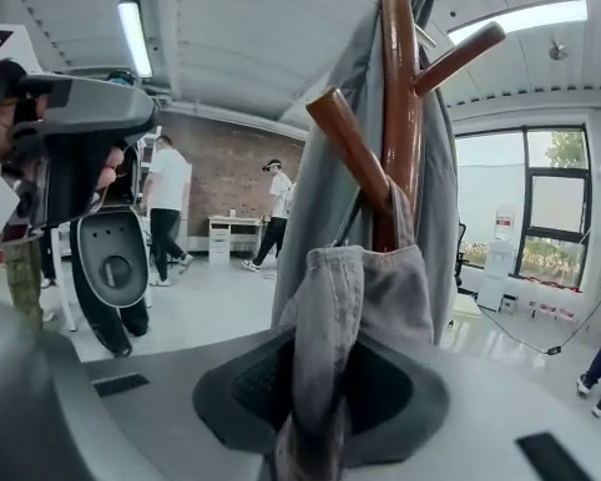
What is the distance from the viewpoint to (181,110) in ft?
8.593

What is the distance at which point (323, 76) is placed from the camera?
197.0 cm

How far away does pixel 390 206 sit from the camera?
0.104 m

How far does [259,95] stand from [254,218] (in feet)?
7.697

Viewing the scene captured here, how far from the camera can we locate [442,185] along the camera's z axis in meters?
0.135

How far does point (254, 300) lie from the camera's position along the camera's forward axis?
1968 mm

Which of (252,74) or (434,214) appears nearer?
(434,214)

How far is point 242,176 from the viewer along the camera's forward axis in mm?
3594

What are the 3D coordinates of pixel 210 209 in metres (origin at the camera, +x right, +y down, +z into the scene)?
(-1.741, -0.563, 3.464)

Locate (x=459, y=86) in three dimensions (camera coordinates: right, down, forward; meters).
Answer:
(2.148, -2.146, 1.548)

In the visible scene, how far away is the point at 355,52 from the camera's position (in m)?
0.114

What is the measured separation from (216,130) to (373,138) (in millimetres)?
3959

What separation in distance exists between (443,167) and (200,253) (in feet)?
12.810

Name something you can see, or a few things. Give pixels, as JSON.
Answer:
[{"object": "grey fabric", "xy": [352, 307]}]

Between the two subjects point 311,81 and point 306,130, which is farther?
point 306,130

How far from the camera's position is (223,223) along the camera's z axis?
130.75 inches

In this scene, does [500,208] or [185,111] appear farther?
[185,111]

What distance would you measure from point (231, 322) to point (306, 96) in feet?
10.309
